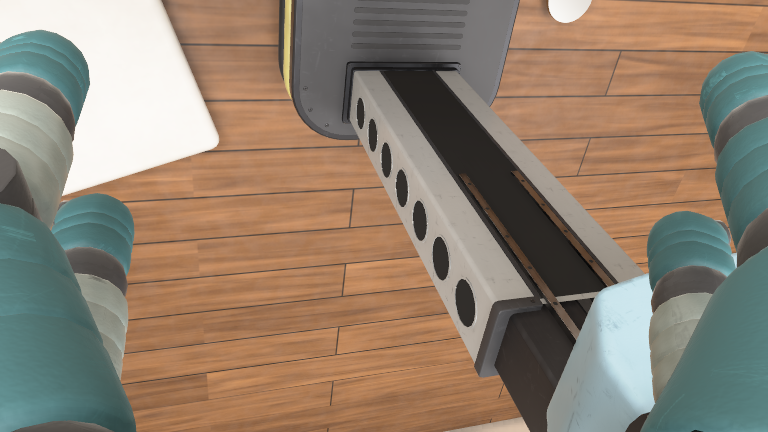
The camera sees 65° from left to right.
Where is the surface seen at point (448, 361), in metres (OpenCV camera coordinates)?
(0.232, 0.523, 2.186)

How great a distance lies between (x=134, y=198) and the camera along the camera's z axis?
4.780 feet

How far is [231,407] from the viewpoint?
6.562 ft

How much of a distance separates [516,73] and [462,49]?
1.332ft

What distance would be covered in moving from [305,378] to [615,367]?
1.74 metres

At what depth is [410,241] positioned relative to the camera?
70.52 inches

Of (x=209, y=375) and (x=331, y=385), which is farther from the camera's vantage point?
(x=331, y=385)

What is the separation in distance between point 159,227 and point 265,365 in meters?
0.63

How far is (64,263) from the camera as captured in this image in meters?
0.07

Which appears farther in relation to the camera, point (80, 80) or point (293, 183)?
point (293, 183)

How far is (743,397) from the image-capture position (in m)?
0.05

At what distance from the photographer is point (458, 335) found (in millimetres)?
2114

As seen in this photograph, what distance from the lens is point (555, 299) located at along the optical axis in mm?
662

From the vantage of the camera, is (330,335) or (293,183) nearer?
(293,183)

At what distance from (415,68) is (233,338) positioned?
1049 mm

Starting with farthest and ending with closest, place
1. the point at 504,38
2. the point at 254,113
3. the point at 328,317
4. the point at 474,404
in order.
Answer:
1. the point at 474,404
2. the point at 328,317
3. the point at 254,113
4. the point at 504,38

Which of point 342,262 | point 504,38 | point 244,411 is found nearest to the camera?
point 504,38

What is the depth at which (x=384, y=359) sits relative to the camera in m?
2.08

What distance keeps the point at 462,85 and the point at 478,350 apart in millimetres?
595

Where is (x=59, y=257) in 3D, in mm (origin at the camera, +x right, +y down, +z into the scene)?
(-36, 5, 68)

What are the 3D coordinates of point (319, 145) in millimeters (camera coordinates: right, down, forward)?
(-161, -175, 1515)

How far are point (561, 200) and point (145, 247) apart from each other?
3.641ft

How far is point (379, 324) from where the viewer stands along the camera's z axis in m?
1.97
